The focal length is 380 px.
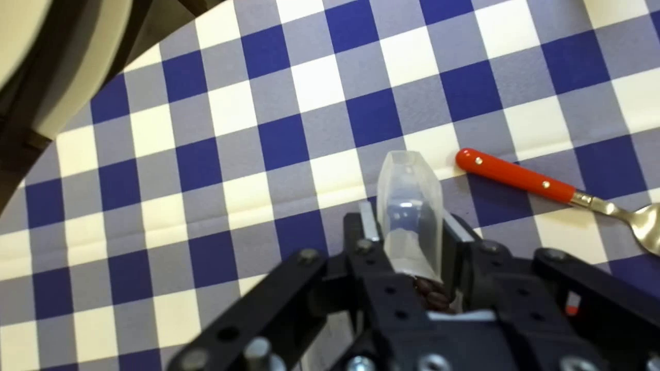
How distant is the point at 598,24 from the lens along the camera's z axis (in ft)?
0.97

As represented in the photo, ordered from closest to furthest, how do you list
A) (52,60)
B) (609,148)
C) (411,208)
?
(411,208) < (609,148) < (52,60)

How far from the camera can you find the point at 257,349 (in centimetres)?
8.6

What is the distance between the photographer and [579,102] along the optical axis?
0.959 feet

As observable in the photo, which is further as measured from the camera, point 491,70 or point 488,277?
point 491,70

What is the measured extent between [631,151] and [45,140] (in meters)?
0.88

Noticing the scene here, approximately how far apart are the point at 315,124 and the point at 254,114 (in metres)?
0.06

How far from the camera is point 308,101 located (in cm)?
33.1

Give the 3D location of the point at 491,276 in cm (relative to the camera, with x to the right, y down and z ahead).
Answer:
(4.3, 2.4, 10.1)

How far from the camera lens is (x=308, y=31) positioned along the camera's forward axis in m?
0.34

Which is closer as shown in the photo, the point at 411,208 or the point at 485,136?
the point at 411,208

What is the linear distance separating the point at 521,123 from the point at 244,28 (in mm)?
255

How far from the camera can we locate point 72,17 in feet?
2.34

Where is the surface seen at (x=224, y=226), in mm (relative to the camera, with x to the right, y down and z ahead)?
(-92, 36, 331)

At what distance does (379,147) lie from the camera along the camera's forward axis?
0.32 meters

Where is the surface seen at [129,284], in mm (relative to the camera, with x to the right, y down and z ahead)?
(-180, 89, 341)

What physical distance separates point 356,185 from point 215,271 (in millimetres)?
143

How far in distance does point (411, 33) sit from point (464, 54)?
0.05 metres

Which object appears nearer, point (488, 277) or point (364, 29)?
point (488, 277)

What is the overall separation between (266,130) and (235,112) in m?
0.04

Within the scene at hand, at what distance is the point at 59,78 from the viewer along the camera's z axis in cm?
72.5

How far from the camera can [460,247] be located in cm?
12.7

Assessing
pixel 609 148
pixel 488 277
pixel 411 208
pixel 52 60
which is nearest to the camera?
pixel 488 277
